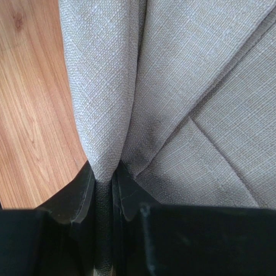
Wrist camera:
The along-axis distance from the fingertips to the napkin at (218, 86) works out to 11 mm.
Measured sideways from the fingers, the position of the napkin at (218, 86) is 55 mm right.
